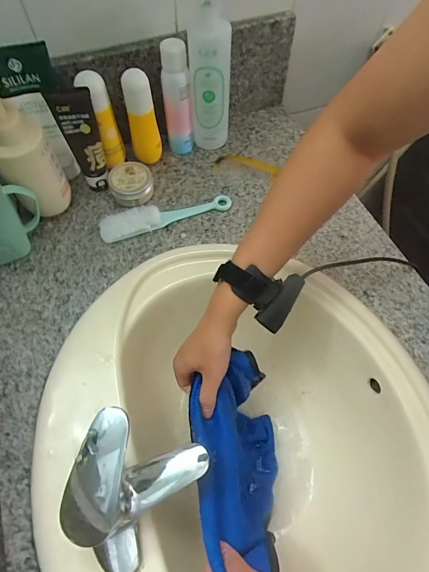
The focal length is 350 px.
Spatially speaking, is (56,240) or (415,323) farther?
(56,240)

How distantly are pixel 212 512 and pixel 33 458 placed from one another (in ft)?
0.678

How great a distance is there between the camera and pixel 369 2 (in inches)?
23.41

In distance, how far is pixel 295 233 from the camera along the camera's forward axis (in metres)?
0.352

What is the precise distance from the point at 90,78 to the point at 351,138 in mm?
352

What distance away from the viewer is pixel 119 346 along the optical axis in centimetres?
42.9

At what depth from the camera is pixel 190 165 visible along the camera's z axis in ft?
1.965

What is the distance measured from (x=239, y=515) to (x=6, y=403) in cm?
29.6

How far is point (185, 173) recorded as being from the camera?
0.593 m

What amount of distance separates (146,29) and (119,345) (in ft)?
2.074

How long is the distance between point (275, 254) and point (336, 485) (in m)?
0.348

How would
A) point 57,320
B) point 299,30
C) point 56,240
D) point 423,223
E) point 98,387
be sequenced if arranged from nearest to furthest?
point 98,387
point 57,320
point 56,240
point 299,30
point 423,223

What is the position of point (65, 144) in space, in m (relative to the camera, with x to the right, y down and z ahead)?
(-0.225, -0.213, 0.523)

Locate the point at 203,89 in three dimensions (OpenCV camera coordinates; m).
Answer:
(-0.017, -0.292, 0.518)

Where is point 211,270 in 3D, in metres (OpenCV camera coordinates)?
(-0.005, -0.022, 0.507)

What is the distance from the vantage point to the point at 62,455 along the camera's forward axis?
377 millimetres

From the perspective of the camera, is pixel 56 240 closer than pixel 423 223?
Yes

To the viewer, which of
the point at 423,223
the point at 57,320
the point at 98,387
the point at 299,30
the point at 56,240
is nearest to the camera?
the point at 98,387

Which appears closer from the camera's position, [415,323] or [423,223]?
[415,323]

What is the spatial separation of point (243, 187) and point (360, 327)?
289 mm

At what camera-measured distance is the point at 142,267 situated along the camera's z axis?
0.495 metres

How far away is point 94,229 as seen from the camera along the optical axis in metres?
0.535

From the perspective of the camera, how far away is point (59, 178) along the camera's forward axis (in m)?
0.493
